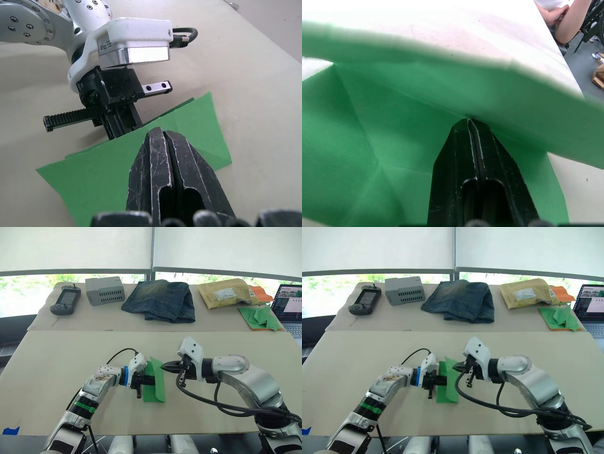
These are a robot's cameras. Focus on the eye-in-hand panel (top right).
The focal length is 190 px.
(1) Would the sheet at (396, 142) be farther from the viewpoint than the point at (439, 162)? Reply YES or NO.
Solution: YES.
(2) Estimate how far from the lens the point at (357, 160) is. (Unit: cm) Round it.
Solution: 9 centimetres.
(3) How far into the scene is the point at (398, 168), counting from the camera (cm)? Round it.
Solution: 9 centimetres.
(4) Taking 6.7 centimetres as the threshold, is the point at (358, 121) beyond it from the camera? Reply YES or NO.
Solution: YES.
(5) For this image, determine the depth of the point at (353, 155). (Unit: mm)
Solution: 86 millimetres.
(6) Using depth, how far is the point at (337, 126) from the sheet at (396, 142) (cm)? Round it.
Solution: 3 centimetres.
